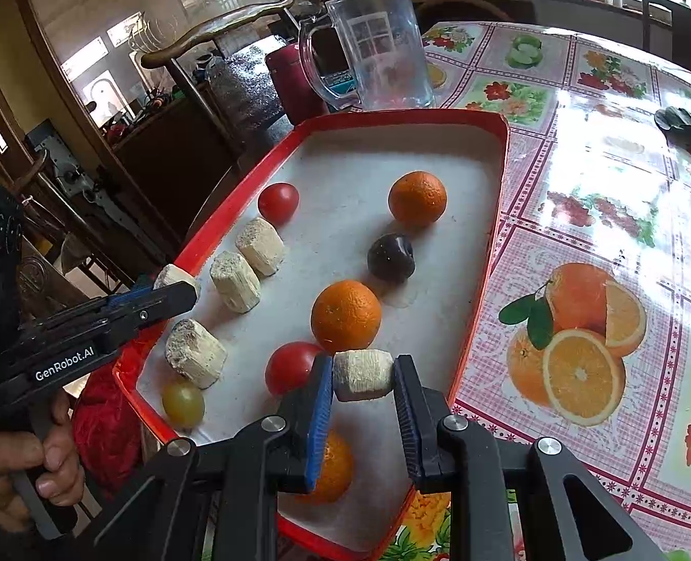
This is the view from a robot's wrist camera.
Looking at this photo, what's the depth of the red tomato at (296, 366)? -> I'd estimate 13.5 centimetres.
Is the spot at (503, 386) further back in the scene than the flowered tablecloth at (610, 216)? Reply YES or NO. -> NO
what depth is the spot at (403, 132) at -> It's roughly 26.3 centimetres from the lens.
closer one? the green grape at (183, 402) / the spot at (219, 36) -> The green grape at (183, 402), by the look of it.
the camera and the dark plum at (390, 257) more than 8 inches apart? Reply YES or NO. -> NO
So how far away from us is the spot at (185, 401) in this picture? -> 15.1 centimetres.
